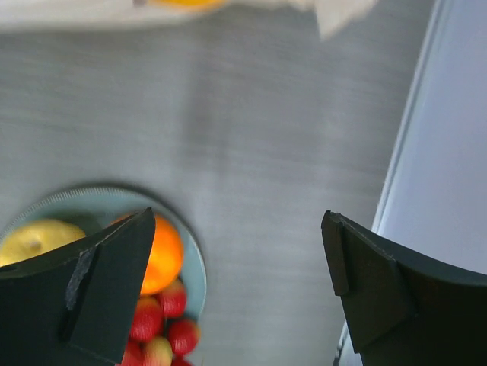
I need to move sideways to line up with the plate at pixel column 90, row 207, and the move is 154 mm left.
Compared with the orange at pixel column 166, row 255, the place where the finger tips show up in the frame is higher.
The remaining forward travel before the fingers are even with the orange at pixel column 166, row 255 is 39 mm.
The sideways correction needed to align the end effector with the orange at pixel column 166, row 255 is 68 mm left.
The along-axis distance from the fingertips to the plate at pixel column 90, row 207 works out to 91 mm.
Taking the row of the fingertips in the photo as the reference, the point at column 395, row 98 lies above it.
